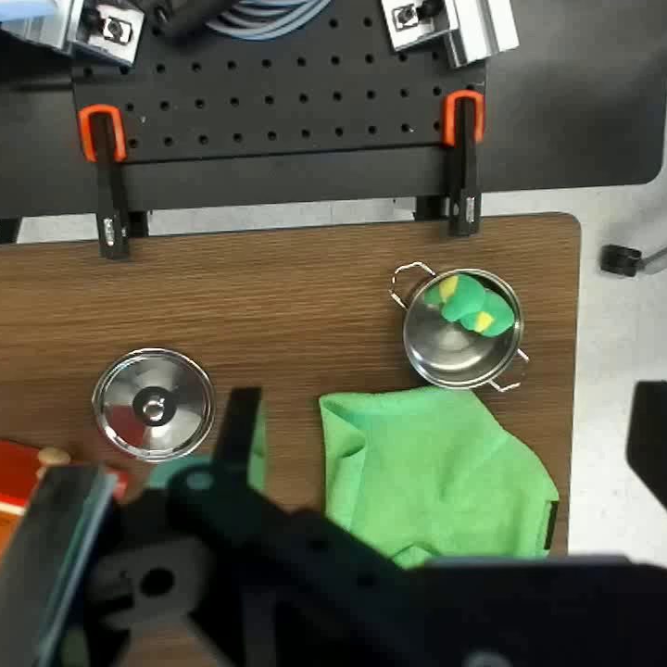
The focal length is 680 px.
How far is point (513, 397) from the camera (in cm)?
57.0
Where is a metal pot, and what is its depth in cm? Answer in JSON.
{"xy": [443, 351], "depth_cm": 53.8}
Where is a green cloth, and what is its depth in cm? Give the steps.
Position in the image: (433, 454)
Edge pixels: (323, 483), (545, 467)
Span in the image = sqrt((545 - 323)^2 + (483 - 467)^2) = 223 px
True span ≈ 19.0 cm
Distance = focal length * true span / span in the image = 680 * 19.0 / 223 = 57.9 cm
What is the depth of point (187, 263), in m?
0.524
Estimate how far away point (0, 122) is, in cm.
48.7
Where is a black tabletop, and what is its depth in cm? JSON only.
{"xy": [576, 121], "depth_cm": 52.5}
